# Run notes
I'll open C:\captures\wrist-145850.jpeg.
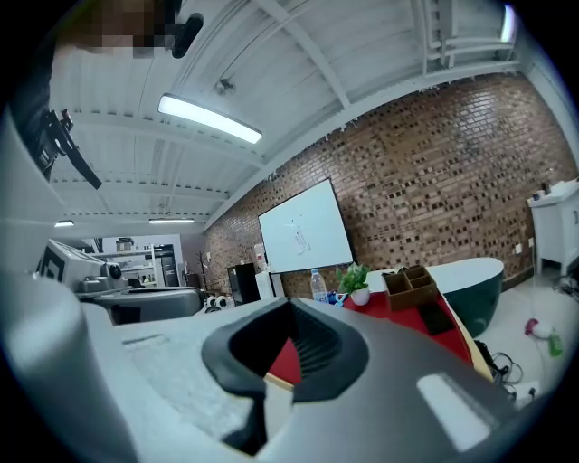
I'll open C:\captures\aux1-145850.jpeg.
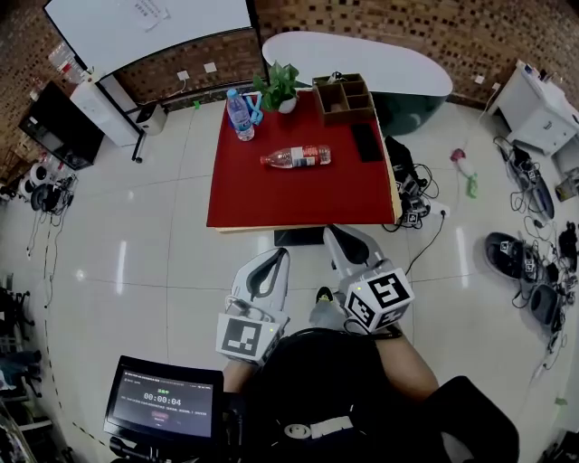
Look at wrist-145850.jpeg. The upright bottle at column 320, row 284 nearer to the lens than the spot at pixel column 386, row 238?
yes
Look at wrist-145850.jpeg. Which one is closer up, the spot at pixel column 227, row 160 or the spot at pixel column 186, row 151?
the spot at pixel column 186, row 151
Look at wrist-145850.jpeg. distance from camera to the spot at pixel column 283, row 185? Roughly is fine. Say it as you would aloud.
two hundred twenty-two centimetres
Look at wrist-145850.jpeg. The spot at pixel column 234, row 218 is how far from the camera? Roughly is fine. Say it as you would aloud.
three hundred twenty-five centimetres
